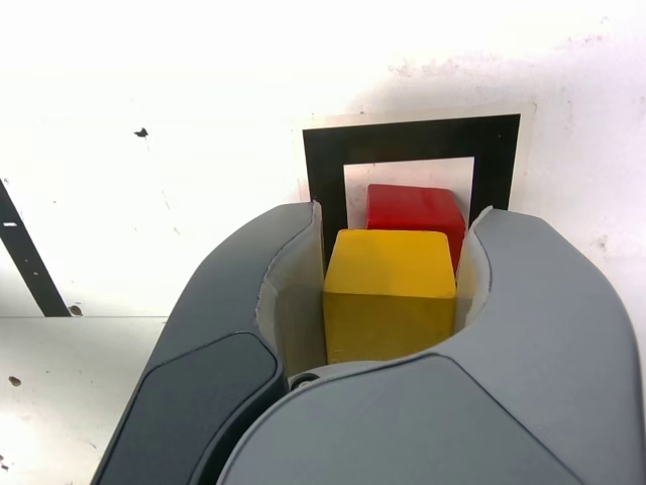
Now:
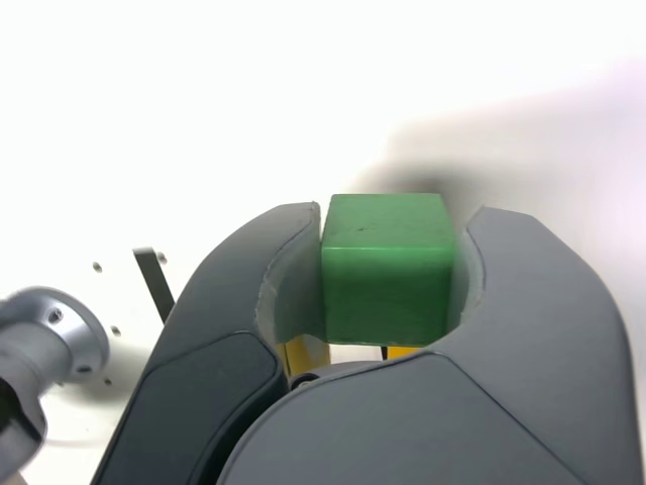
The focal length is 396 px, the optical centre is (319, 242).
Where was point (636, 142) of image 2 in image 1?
out of view
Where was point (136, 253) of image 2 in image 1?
out of view
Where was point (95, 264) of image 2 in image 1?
out of view
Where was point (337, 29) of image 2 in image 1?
out of view
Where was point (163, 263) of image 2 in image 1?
out of view
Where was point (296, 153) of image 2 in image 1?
out of view
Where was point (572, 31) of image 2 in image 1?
out of view
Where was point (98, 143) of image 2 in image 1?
out of view
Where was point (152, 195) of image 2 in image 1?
out of view
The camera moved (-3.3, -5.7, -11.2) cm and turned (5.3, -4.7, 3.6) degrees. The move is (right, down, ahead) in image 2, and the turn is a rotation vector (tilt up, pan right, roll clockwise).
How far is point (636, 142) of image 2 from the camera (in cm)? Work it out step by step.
Same point in image 1: out of view, so can't triangulate
Depth by eye ≈ 23.9 cm
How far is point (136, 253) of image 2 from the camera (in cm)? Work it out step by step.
Same point in image 1: out of view, so can't triangulate
Depth by eye ≈ 32.6 cm
